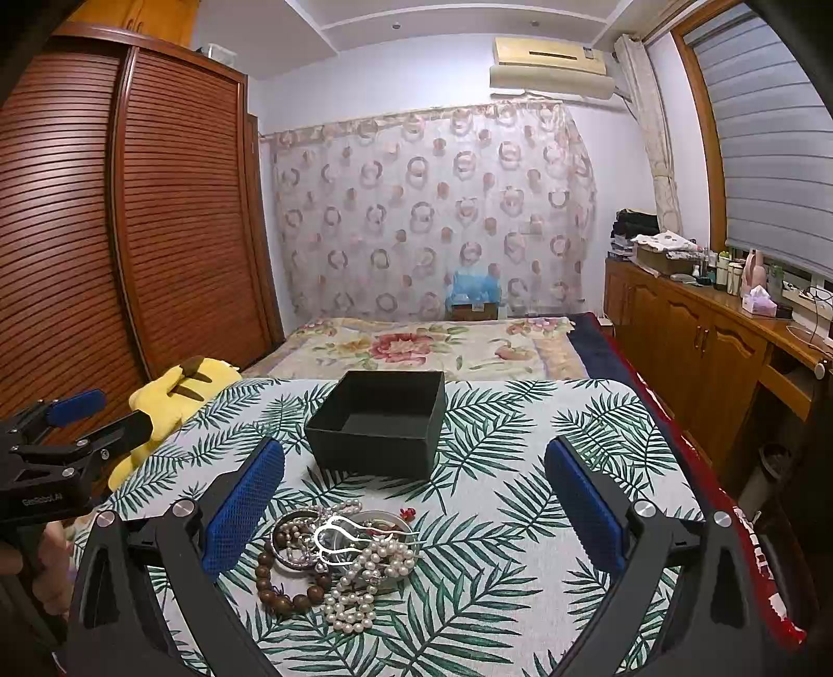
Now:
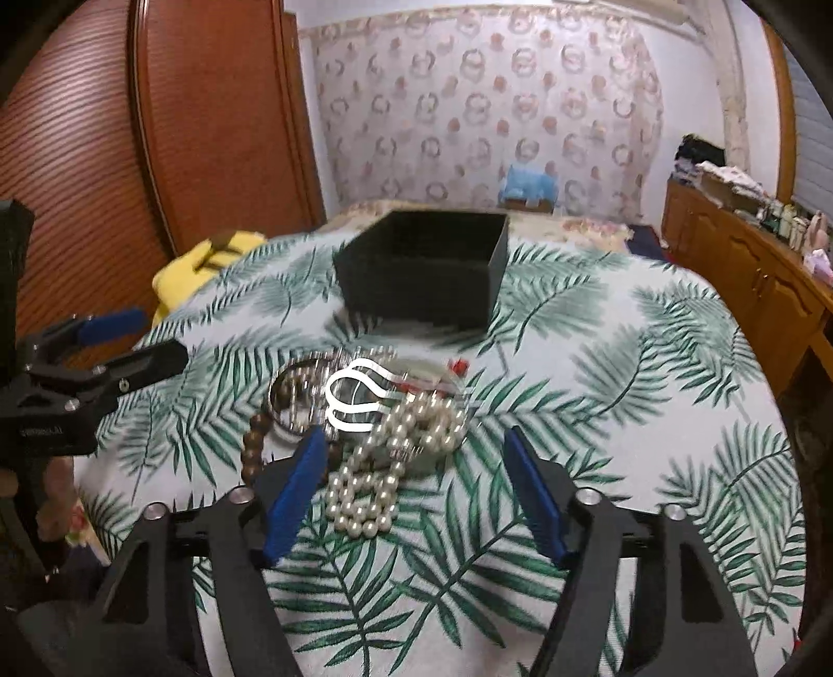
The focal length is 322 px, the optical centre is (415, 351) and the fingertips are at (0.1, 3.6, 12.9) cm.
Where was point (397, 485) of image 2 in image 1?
[372, 599]
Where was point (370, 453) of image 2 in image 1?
[351, 580]
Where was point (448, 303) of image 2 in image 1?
[396, 464]
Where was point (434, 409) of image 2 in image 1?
[392, 549]
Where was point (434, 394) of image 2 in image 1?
[392, 536]
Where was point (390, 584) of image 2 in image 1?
[377, 660]
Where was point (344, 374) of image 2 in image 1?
[326, 527]
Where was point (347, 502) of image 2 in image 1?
[340, 612]
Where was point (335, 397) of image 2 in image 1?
[321, 544]
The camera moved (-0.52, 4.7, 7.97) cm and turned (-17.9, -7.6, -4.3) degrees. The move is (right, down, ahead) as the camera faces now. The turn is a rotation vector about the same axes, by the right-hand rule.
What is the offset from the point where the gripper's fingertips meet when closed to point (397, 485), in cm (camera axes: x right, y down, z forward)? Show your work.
Match in image 1: (372, 599)
Lens distortion: too large to triangulate
Depth ~ 15.2 cm
Right of the camera ~ -0.9 cm
Down from the camera ~ 6.8 cm
From the fingertips = (right, down, depth) - fingertips = (-0.9, 6.8, 15.2) - (0.1, 3.6, 12.9) = (-1.0, 3.2, 2.3) cm
Between the fingers? no
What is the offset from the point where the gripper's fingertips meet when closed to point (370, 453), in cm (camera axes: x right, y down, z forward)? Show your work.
Match in image 1: (351, 580)
Lens distortion: too large to triangulate
Depth ~ 15.9 cm
Right of the camera ~ -2.3 cm
Down from the camera ~ 5.3 cm
From the fingertips = (right, down, depth) - fingertips = (-2.3, 5.3, 15.9) - (0.1, 3.6, 12.9) = (-2.4, 1.7, 3.0) cm
Between the fingers? no
